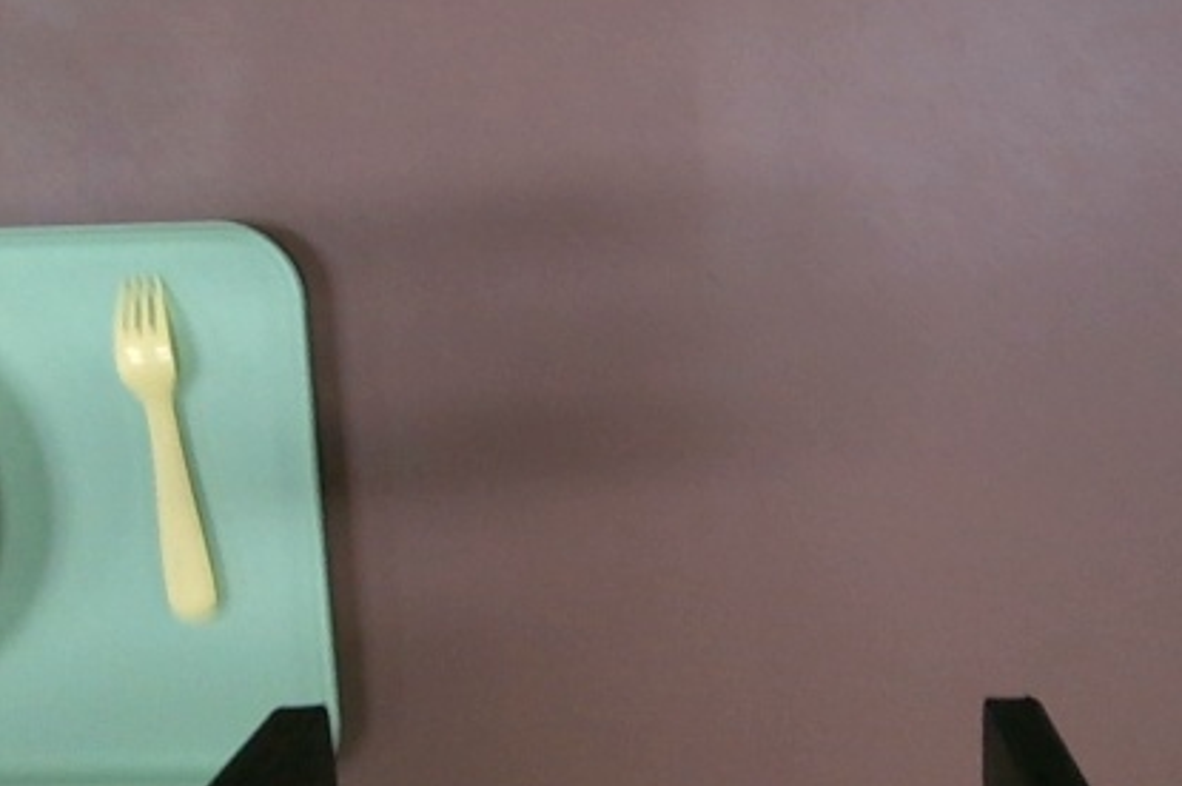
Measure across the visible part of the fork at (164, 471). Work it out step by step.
Real span ≈ 15.9 cm
Edge pixels: (133, 280), (190, 623)
Span in pixels = √((190 - 133)² + (623 - 280)²) = 348 px
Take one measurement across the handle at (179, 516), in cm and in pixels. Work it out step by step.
Real span ≈ 10.4 cm
Edge pixels: (160, 400), (197, 622)
Span in pixels = √((197 - 160)² + (622 - 400)²) = 225 px
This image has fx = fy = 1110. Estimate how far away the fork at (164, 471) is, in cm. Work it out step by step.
Depth = focal length · real span / span in pixels = 1110 · 15.9 / 348 = 50.7 cm
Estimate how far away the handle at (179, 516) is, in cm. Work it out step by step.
Depth = focal length · real span / span in pixels = 1110 · 10.4 / 225 = 51.3 cm
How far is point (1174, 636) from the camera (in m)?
0.50
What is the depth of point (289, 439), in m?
0.50
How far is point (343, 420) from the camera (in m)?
0.50
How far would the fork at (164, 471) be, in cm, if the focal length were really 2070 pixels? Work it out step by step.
Depth = focal length · real span / span in pixels = 2070 · 15.9 / 348 = 94.6 cm
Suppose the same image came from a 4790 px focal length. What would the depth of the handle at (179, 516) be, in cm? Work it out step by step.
Depth = focal length · real span / span in pixels = 4790 · 10.4 / 225 = 221.4 cm
